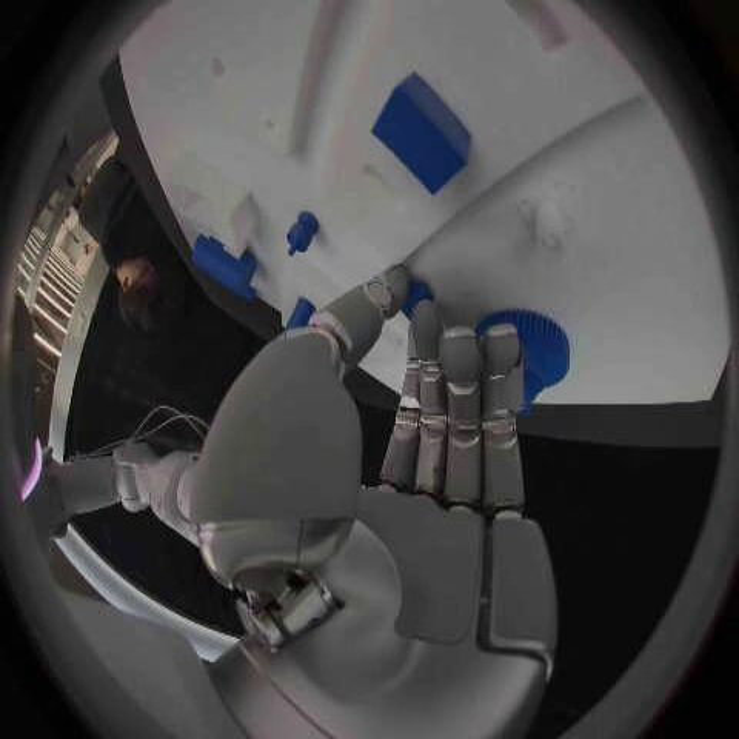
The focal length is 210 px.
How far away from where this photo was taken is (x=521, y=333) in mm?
90

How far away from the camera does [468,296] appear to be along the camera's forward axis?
0.347 ft

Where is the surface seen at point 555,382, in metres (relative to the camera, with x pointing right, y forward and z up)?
(0.116, 0.105, -0.006)

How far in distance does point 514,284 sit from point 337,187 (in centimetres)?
8.8

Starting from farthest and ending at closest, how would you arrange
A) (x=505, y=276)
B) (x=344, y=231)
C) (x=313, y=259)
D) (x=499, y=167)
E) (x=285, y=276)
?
(x=285, y=276) → (x=313, y=259) → (x=344, y=231) → (x=505, y=276) → (x=499, y=167)

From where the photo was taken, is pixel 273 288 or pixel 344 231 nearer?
pixel 344 231

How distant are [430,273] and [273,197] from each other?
0.326 ft

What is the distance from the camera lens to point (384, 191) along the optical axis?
71 mm

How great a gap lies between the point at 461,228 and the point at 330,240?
0.076m

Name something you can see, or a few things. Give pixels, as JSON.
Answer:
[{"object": "blue gear", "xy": [522, 351]}]

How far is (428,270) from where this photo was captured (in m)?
0.105

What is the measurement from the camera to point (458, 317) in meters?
0.125

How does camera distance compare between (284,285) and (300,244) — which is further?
(284,285)

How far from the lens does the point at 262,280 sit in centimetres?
21.1

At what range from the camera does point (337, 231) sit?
0.354ft

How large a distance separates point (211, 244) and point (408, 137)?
7.71 inches

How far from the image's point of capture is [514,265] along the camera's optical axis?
0.076 meters

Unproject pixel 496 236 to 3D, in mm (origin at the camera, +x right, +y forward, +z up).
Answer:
(50, 71, 44)
